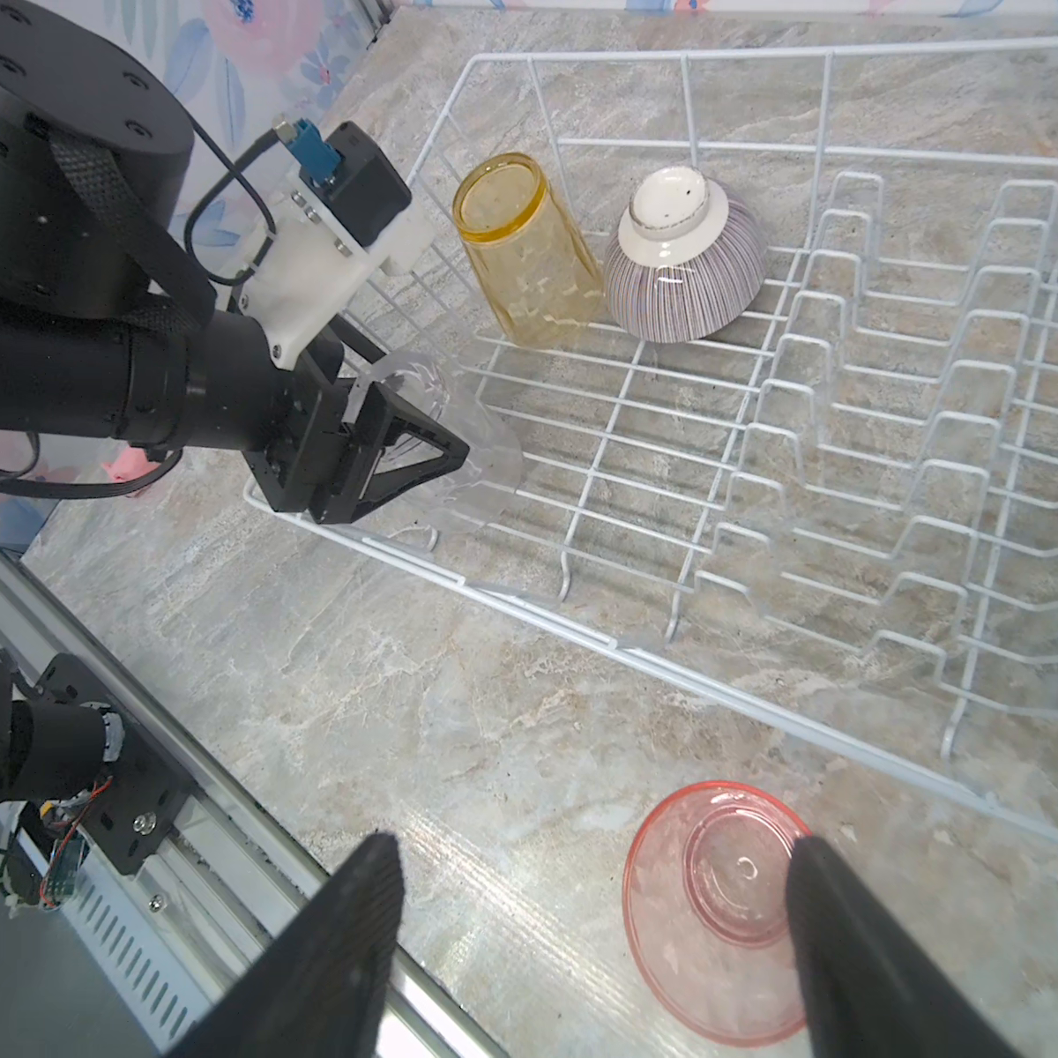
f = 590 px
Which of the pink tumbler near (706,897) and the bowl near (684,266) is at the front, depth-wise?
The pink tumbler sits closer.
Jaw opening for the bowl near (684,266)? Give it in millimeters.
Somewhere near 96 mm.
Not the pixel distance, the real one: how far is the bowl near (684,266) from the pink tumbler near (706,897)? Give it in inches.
The distance is about 13.1 in.
